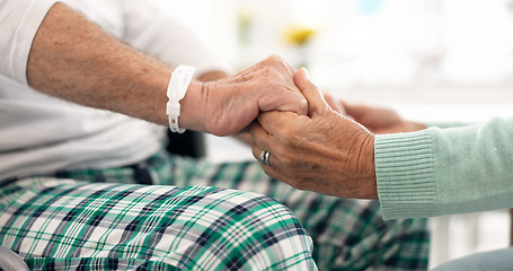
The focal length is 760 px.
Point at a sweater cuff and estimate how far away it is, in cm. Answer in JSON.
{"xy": [405, 174], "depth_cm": 74.4}
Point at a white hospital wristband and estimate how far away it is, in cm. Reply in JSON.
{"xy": [177, 94], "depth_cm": 80.8}
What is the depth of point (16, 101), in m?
0.899
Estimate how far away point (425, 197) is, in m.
0.737
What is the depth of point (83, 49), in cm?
80.4
